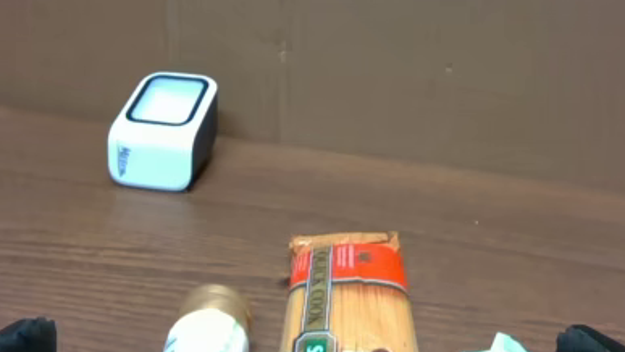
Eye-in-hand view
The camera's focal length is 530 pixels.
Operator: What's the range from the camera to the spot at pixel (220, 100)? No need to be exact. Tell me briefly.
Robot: It's roughly 0.66 m from the lens.
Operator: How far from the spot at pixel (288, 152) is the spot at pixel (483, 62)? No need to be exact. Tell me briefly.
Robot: Estimated: 0.24 m.
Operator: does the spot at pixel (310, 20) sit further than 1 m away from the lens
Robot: no
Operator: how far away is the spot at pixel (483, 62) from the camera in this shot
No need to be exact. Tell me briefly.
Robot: It's roughly 0.57 m from the lens.
